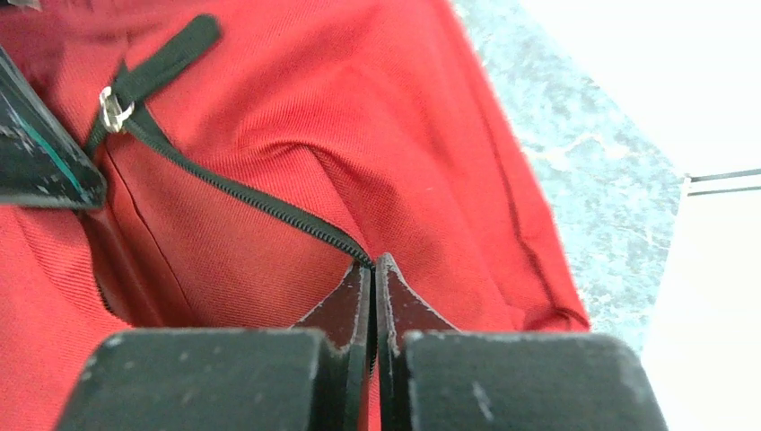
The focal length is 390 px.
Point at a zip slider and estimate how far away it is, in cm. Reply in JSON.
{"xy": [115, 116], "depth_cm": 16.1}
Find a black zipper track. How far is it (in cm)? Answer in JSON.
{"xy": [141, 126], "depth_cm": 16.3}
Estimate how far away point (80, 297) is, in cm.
15.2
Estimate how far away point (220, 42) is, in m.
0.176
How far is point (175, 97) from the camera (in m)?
0.170
